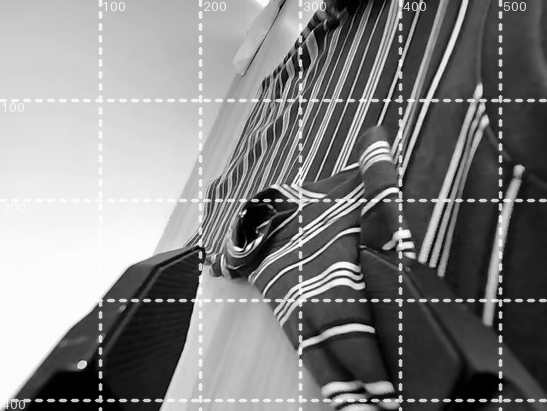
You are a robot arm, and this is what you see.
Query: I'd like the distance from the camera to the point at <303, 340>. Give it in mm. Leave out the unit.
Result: 110
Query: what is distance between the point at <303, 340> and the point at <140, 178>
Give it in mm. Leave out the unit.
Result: 650
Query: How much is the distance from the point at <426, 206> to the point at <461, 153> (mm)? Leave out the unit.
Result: 23
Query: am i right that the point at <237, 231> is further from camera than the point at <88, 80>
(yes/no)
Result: No.
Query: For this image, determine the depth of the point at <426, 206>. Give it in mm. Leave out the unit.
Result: 96
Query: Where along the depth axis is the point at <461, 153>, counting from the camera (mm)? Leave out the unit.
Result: 95
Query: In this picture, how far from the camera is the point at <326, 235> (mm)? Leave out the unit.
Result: 131
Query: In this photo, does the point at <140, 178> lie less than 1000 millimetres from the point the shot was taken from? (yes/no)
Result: Yes.
